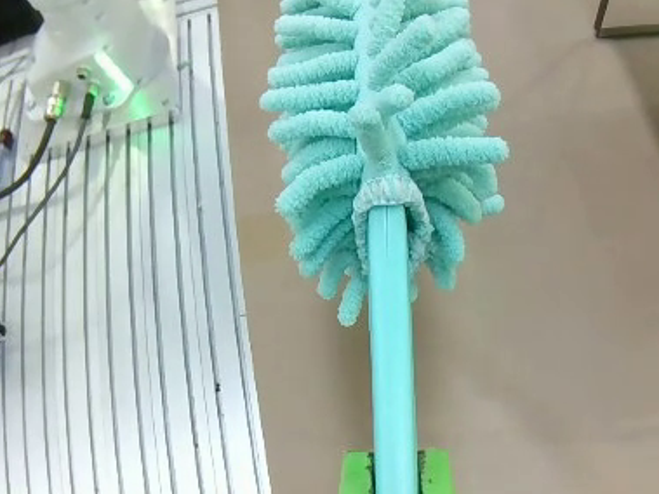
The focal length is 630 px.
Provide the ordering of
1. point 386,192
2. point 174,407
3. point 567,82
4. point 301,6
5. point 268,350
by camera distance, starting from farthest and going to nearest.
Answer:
point 174,407, point 567,82, point 268,350, point 301,6, point 386,192

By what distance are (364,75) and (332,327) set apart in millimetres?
355

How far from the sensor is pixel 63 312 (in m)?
0.692

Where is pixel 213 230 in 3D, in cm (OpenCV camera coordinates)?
(-13.1, -2.0, 70.1)

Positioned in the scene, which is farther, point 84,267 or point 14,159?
point 14,159

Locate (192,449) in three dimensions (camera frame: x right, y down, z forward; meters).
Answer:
(-0.140, 0.201, 0.599)

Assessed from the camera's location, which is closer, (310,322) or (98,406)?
(310,322)

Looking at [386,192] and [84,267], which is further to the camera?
[84,267]

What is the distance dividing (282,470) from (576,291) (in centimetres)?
26.9

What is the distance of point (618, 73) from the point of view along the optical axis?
1.808 feet

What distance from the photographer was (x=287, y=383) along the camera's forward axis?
478 mm

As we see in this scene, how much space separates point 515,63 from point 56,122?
1.813 ft

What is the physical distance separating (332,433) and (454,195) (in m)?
0.335

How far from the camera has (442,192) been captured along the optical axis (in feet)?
0.520

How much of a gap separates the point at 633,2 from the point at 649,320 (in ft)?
1.179

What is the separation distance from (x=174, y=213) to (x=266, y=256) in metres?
0.237

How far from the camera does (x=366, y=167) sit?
0.146 meters

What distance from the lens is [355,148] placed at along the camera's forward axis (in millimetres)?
150

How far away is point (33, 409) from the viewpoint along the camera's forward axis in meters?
0.647

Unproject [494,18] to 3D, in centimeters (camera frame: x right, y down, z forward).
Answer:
(16.5, -23.6, 59.8)

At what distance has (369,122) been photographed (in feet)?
0.465

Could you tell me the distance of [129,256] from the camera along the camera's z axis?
70.6 cm

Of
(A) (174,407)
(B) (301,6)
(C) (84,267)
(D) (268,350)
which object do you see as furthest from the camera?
(C) (84,267)
